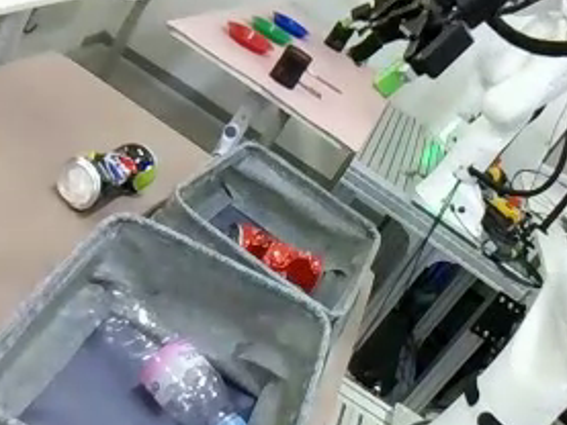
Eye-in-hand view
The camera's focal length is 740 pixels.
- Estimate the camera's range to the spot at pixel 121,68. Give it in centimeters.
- 345.8 centimeters
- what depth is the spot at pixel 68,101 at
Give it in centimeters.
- 98.8 centimeters
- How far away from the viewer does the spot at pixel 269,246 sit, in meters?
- 0.873 meters
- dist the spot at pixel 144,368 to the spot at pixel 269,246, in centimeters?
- 28.0 centimeters
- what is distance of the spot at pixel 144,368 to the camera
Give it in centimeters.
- 63.2 centimeters
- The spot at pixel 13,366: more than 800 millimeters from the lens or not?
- no
